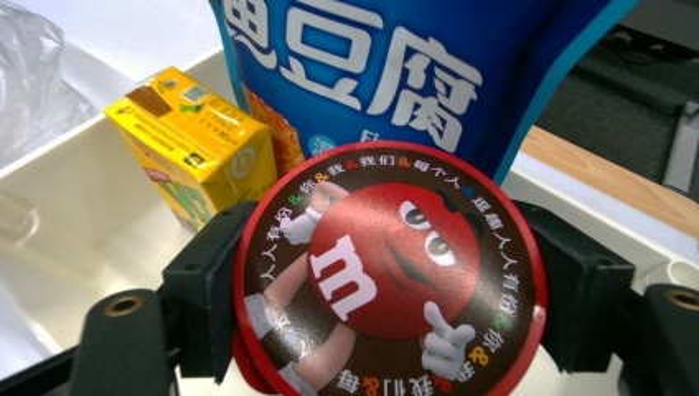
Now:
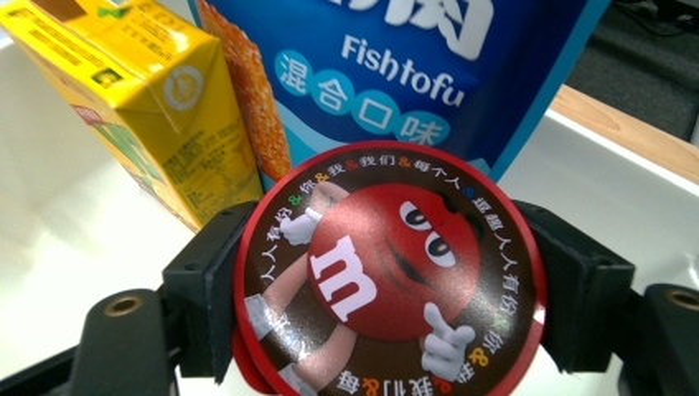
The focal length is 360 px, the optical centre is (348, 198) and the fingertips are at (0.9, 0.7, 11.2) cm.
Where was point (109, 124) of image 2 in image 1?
[176, 184]
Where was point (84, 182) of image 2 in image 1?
[138, 222]
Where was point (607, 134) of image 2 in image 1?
[574, 171]
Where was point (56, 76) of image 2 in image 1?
[142, 150]
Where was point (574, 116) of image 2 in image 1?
[546, 155]
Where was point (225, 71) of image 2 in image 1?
[270, 147]
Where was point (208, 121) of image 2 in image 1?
[255, 182]
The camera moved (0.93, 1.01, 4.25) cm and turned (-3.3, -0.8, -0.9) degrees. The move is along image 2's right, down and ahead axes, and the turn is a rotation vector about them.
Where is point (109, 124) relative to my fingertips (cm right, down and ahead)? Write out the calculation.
Same point in image 1: (176, 184)
Lens distortion: small
Without the rotation = (176, 184) rotated by (3.3, 0.8, 0.9) degrees = (182, 161)
Disparity in x = 182 - 109 = 73 px
Pixels from centre = 182 - 348 = -166 px
Depth = (focal length * move right - pixels from centre * move ahead) / disparity = (360 * 0.93 - (-166) * 4.25) / 73 = (334.8 - (-705.5)) / 73 = 1040.3 / 73 = 14.3 cm
Right of the camera = (x - centre x) * depth / focal length = (109 - 348) * 14.3 / 360 = -9.5 cm
Down from the camera = (y - centre y) * depth / focal length = (124 - 198) * 14.3 / 360 = -2.9 cm
Offset = (right, down, depth) - fingertips = (-9.5, -2.9, 14.3) - (0.9, 0.7, 11.2) = (-10.4, -3.6, 3.1) cm
Between the fingers? no
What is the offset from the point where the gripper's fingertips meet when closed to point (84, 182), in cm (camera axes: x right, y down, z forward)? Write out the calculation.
Same point in image 1: (138, 222)
Lens distortion: small
Without the rotation = (138, 222) rotated by (3.3, 0.8, 0.9) degrees = (145, 198)
Disparity in x = 145 - 84 = 61 px
Pixels from centre = 145 - 348 = -203 px
Depth = (focal length * move right - pixels from centre * move ahead) / disparity = (360 * 0.93 - (-203) * 4.25) / 61 = (334.8 - (-862.75)) / 61 = 1197.55 / 61 = 19.6 cm
Right of the camera ~ -14.5 cm
Down from the camera ~ -0.9 cm
Offset = (right, down, depth) - fingertips = (-14.5, -0.9, 19.6) - (0.9, 0.7, 11.2) = (-15.4, -1.6, 8.4) cm
Between the fingers? no
